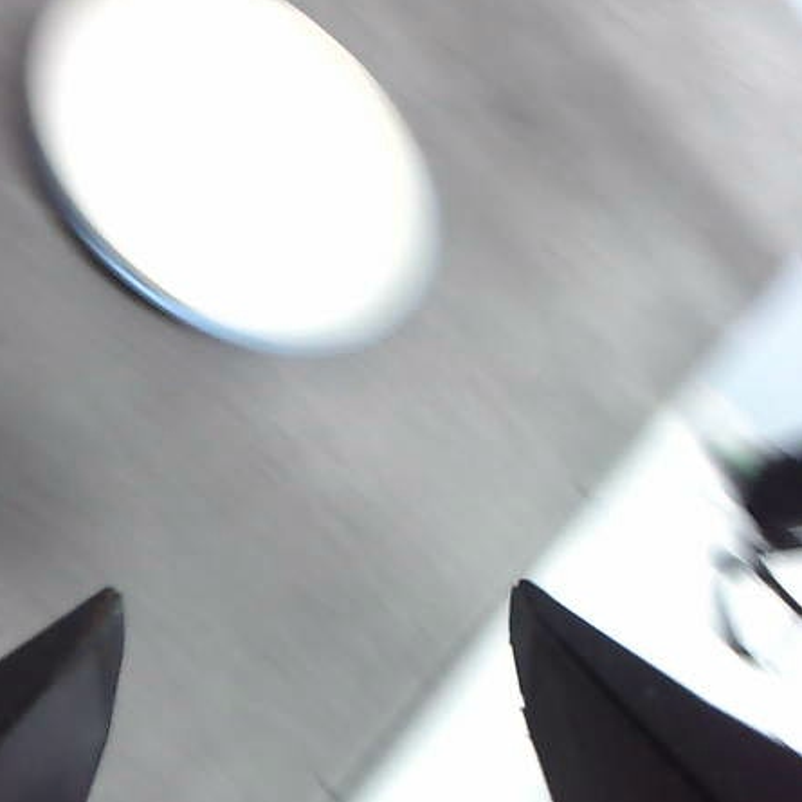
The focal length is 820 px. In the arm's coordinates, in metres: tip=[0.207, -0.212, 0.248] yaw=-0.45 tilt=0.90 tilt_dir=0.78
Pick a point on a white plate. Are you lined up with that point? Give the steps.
White plate: pixel (236, 159)
Where the gripper would land, going straight down: (93, 743)
Offset right in the picture ≈ 0.038 m
Offset up in the picture ≈ 0.287 m
Picture right, in the arm's axes = (cos(yaw), sin(yaw)) = (cos(-0.45), sin(-0.45)) = (0.900, -0.435)
Picture up, in the arm's axes = (-sin(yaw), cos(yaw)) = (0.435, 0.900)
Move = offset right × picture right + offset up × picture up = 0.038 × (0.900, -0.435) + 0.287 × (0.435, 0.900) = (0.159, 0.242) m
Target = tip + move = (0.207, -0.212) + (0.159, 0.242) = (0.366, 0.030) m
Distance to move = √(0.159² + 0.242²) = 0.290 m
Lined up (within 0.02 m)? 0.290 ≥ 0.02, so no
